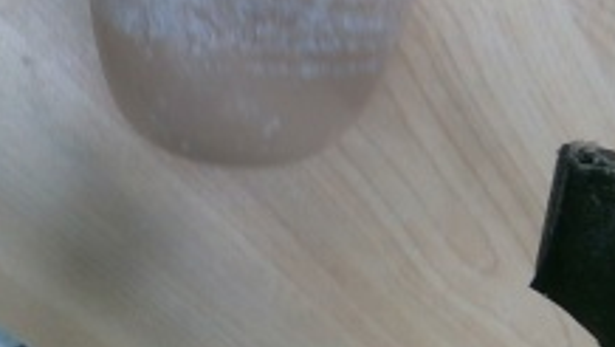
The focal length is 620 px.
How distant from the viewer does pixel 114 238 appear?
0.522 feet

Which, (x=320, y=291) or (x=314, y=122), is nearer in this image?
(x=314, y=122)

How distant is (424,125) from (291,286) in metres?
0.058

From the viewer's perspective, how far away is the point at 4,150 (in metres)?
0.142

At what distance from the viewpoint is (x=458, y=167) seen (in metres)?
0.154

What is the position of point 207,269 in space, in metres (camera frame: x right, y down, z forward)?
(-0.028, 0.026, 0.167)

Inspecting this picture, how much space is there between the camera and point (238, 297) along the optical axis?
6.83 inches

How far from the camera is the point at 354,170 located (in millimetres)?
152

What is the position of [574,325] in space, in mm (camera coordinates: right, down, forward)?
(73, 42, 186)

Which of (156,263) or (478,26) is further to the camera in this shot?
(156,263)

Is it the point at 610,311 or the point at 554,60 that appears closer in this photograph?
the point at 610,311

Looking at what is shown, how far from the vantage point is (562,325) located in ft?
0.610

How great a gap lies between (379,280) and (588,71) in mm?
72

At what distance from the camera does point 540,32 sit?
135mm

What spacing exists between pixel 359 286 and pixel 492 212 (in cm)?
4.0

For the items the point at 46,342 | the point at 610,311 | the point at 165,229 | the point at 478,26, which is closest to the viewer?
the point at 610,311

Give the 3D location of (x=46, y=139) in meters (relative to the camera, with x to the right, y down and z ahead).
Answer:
(-0.063, -0.008, 0.141)

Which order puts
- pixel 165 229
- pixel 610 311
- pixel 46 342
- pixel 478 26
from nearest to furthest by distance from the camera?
1. pixel 610 311
2. pixel 478 26
3. pixel 165 229
4. pixel 46 342

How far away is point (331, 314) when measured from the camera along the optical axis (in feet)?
0.587

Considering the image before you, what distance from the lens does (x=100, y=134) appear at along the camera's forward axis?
141 millimetres

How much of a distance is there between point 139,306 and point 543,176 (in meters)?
0.112

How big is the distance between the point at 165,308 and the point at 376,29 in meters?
0.099
